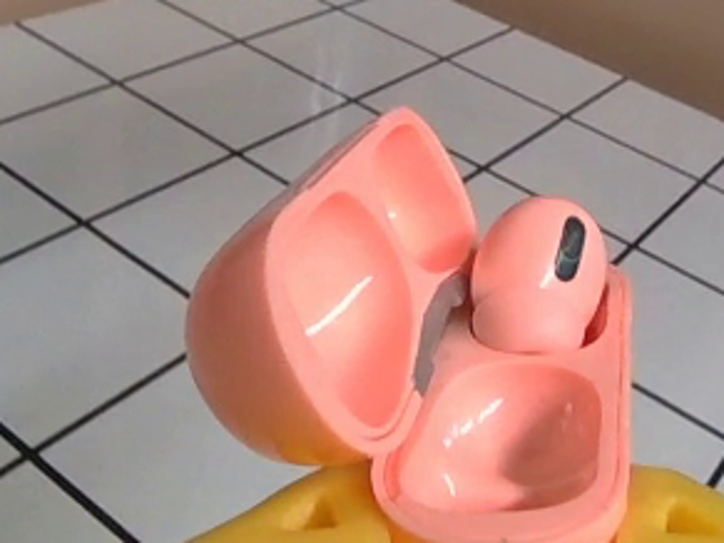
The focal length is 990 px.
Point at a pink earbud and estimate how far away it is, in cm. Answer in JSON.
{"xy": [538, 277], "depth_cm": 10.5}
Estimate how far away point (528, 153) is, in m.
0.60
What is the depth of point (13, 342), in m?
0.40
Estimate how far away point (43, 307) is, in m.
0.41
